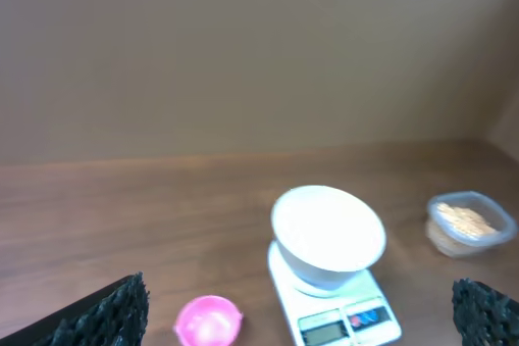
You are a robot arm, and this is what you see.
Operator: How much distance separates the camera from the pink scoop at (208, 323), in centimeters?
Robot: About 43.0 centimeters
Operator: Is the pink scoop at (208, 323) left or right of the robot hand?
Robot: Left
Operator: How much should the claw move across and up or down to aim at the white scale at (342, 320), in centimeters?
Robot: Right by 4.8 centimeters / down by 30.9 centimeters
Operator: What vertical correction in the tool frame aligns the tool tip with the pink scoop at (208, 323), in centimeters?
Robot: Down by 28.8 centimeters
